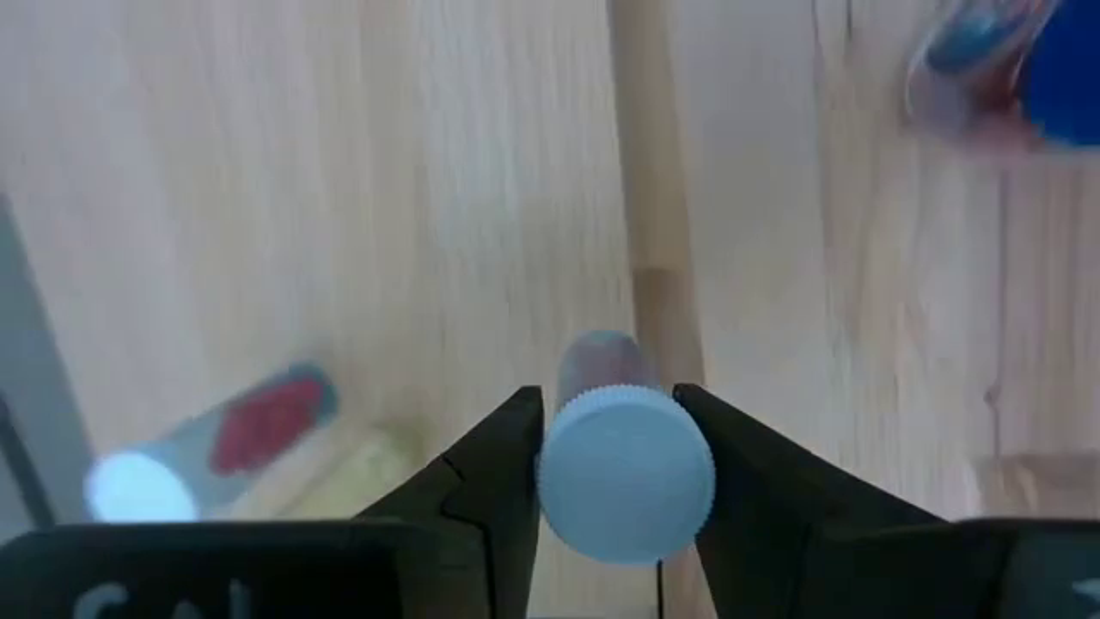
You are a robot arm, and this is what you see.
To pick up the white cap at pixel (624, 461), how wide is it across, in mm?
24 millimeters
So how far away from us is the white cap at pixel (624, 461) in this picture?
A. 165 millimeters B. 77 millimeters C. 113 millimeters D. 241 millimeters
B. 77 millimeters
